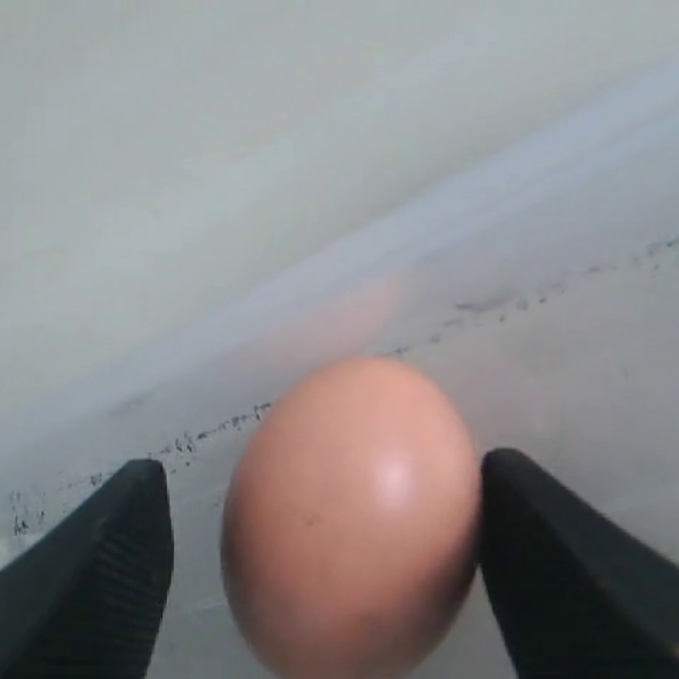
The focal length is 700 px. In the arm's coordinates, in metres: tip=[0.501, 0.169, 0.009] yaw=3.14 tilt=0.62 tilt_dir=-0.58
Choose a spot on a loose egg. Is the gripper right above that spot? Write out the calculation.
Loose egg: pixel (352, 517)
Going straight down, the gripper lands at: (323, 507)
Offset right in the image ≈ 0.012 m
Offset up in the image ≈ 0.004 m
Image right, in the arm's axes = (cos(yaw), sin(yaw)) = (cos(3.14), sin(3.14)) = (-1.000, 0.002)
Image up, in the arm's axes = (-sin(yaw), cos(yaw)) = (-0.002, -1.000)
Move = offset right × image right + offset up × image up = 0.012 × (-1.000, 0.002) + 0.004 × (-0.002, -1.000) = (-0.012, -0.004) m
Target = tip + move = (0.501, 0.169) + (-0.012, -0.004) = (0.489, 0.165) m
Length of the move = √((-0.012)² + (-0.004)²) = 0.013 m
Lined up (within 0.02 m)? 0.013 < 0.02, so yes
